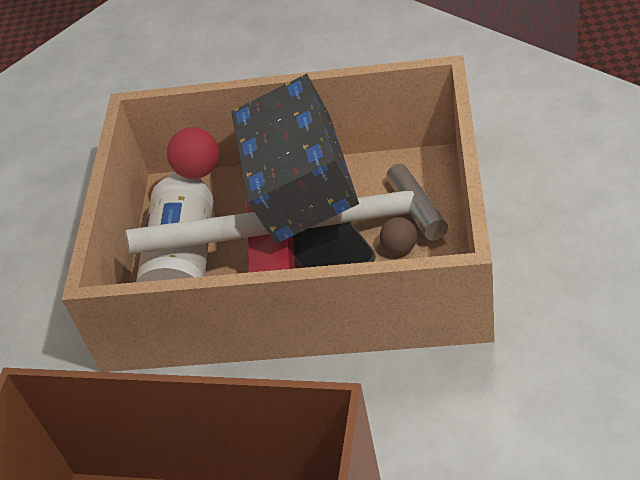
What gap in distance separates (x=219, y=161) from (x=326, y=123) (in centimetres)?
20.3

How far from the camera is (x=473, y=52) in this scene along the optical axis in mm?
1272

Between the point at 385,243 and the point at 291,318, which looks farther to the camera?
the point at 385,243

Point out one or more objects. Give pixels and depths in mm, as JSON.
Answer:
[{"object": "hammer", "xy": [253, 226], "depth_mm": 1014}, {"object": "box", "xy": [292, 159], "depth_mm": 974}]

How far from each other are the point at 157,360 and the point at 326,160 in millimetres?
266

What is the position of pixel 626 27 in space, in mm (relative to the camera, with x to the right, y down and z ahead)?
(723, -501, 2331)

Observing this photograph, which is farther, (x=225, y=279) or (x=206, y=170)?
(x=206, y=170)

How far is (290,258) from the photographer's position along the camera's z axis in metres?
1.023

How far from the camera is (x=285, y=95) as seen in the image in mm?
1063

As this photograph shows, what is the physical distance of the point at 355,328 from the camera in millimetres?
954

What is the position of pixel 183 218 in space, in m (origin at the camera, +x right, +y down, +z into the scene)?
(-0.145, -0.023, 1.048)

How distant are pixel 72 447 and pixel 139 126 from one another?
0.406 meters

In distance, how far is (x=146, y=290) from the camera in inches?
36.18

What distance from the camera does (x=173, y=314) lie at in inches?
37.05

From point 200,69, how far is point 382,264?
0.547 meters

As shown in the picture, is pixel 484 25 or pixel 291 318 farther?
pixel 484 25

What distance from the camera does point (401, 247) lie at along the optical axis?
1.033 m

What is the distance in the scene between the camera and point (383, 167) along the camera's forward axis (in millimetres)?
1150
